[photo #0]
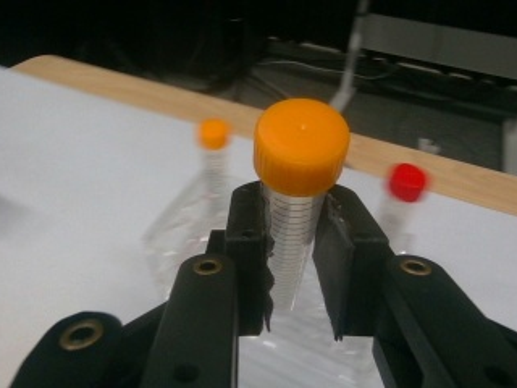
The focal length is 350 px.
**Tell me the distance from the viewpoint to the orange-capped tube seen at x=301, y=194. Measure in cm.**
The camera is 6.7 cm from the orange-capped tube seen at x=301, y=194.

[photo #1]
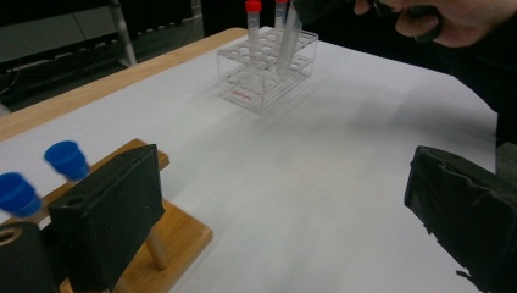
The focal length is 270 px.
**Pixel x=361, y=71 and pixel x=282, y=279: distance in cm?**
I'd say 41.6 cm.

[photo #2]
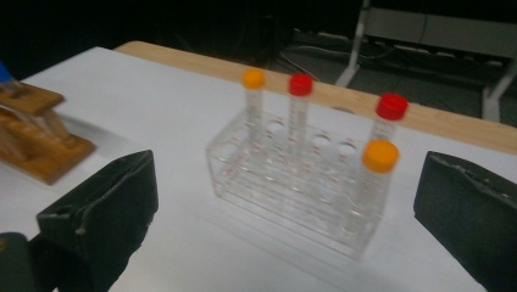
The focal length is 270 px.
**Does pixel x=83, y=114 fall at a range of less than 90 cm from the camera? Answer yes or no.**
yes

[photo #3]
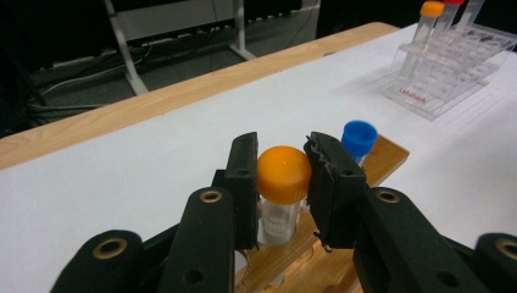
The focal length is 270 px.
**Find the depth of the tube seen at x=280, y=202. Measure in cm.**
Somewhere near 8.8 cm.

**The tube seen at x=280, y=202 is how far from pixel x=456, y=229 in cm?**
About 22.0 cm, straight-line.

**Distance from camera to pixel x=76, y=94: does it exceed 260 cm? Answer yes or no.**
no

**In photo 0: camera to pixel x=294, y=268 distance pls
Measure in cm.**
Maybe 10.5 cm.

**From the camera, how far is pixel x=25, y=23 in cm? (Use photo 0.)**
Roughly 121.1 cm.

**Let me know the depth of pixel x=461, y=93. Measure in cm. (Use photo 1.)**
Approximately 44.7 cm.

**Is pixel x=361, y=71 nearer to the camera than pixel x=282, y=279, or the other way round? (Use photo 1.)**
Going with pixel x=282, y=279.

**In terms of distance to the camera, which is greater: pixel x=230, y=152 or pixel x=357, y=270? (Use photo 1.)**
Pixel x=230, y=152 is further away.

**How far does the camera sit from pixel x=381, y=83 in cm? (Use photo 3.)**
About 40.6 cm from the camera.

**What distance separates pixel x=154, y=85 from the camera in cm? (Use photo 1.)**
43.1 cm from the camera.

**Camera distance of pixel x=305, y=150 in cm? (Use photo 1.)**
Roughly 32.7 cm from the viewpoint.

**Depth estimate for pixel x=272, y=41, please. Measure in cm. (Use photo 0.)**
215.3 cm or so.

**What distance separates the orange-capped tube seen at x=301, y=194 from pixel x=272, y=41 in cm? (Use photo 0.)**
Estimated: 228.9 cm.

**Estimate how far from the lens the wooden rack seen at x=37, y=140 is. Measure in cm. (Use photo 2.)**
Its depth is about 34.5 cm.

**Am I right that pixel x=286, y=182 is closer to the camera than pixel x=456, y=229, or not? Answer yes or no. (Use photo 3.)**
yes

